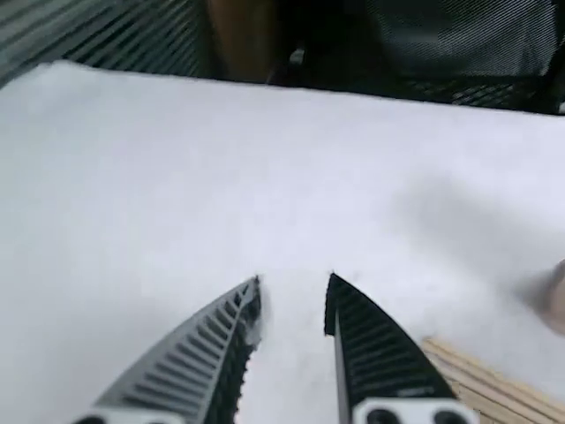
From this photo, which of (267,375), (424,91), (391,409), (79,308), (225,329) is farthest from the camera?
(424,91)

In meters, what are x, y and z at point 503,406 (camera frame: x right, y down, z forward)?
(0.124, 0.109, 0.224)

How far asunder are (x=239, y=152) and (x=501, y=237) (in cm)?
24.5

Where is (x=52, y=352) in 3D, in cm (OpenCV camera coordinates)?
(-14.9, 9.0, 25.9)

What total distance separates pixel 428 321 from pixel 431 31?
51.6 centimetres

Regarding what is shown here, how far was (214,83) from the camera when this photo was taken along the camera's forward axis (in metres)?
0.50

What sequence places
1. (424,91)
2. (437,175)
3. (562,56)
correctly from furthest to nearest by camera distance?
(424,91) > (562,56) > (437,175)

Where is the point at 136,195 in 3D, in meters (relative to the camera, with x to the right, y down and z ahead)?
(-0.132, -0.016, 0.361)

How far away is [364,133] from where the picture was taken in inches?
16.32

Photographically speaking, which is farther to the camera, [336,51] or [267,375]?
[336,51]

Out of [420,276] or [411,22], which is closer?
[420,276]

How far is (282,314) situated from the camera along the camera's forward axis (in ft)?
0.89

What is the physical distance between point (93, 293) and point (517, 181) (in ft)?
1.18

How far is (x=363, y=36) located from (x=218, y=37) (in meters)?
0.49

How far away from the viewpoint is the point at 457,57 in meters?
0.63

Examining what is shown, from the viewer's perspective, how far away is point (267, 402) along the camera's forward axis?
0.759 feet

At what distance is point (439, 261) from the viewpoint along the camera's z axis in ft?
0.97

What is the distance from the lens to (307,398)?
23.2cm

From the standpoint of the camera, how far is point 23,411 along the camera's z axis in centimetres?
23.3

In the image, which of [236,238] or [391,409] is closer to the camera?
[391,409]

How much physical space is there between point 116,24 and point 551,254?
79.9 cm

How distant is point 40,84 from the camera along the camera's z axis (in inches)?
20.36

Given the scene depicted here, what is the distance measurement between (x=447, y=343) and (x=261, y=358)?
117mm
